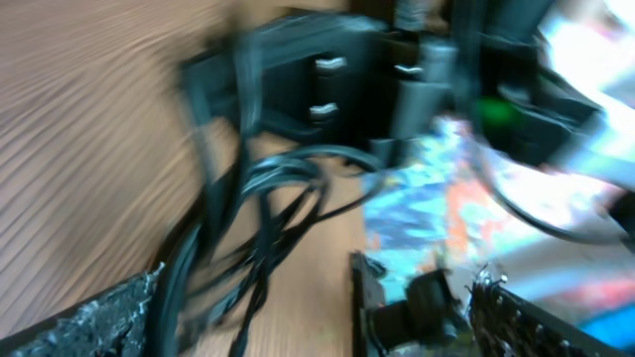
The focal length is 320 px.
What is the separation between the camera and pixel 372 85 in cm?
14.8

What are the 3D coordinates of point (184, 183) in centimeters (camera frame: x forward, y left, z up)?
(37.6, 15.7, -0.6)

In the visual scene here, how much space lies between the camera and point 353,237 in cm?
66.3

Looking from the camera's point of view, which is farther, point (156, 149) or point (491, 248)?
point (491, 248)

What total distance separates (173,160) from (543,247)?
0.45 meters

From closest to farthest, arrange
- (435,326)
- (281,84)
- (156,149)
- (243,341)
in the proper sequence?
(281,84) → (243,341) → (156,149) → (435,326)

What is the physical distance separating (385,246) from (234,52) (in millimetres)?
1168

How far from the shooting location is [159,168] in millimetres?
358

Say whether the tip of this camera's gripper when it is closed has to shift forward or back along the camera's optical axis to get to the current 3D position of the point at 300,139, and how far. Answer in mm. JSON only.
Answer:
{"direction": "forward", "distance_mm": 52}

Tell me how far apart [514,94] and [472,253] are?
107.8 centimetres

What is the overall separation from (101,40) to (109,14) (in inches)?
2.32

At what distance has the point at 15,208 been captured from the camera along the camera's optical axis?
0.772 feet

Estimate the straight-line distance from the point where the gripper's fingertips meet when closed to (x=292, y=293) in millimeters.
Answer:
357

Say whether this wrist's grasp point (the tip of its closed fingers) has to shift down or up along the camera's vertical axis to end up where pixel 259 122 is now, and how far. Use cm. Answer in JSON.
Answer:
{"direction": "up", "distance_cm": 5.8}

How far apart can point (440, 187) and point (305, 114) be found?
96.4cm

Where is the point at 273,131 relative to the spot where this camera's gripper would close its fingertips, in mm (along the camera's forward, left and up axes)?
(46, 19, 55)

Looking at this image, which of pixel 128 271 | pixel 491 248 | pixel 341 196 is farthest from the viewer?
pixel 491 248

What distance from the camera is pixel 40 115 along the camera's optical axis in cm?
28.3

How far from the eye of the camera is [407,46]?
0.14 metres

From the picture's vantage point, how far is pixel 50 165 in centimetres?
26.9

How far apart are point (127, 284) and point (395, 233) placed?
1.15 metres

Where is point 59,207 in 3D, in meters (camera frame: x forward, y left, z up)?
(0.258, 0.210, -0.023)

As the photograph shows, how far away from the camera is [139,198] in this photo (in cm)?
32.1

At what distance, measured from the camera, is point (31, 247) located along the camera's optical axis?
0.23m

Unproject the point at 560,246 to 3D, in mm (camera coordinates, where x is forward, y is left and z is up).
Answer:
(364, -275, -77)

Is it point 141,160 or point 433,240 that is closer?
point 141,160
